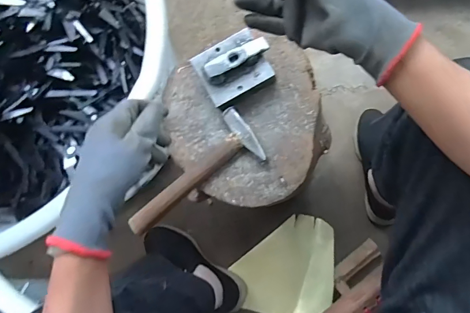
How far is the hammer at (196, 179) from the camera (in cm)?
50.5
